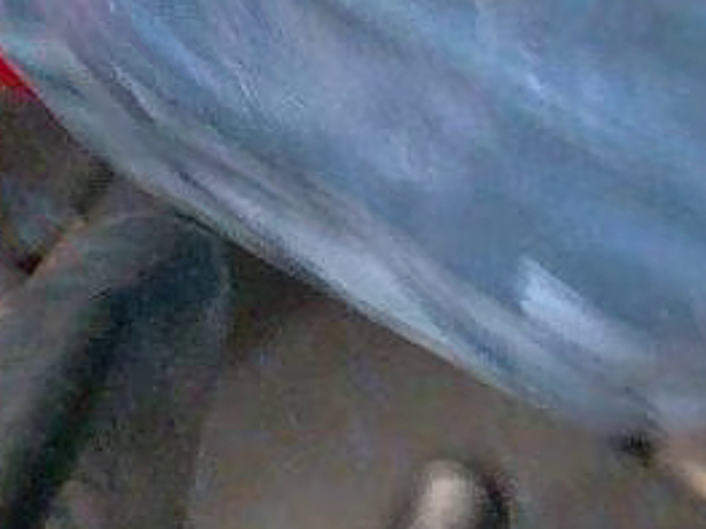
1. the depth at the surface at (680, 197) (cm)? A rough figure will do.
Maybe 18 cm.
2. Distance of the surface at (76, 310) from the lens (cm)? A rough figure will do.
Close to 8 cm.
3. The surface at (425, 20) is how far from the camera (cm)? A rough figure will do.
It's about 18 cm away.
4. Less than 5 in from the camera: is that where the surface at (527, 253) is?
no
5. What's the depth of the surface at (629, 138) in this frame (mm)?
Looks like 176 mm.
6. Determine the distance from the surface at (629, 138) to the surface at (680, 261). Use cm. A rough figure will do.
Somewhere around 4 cm.
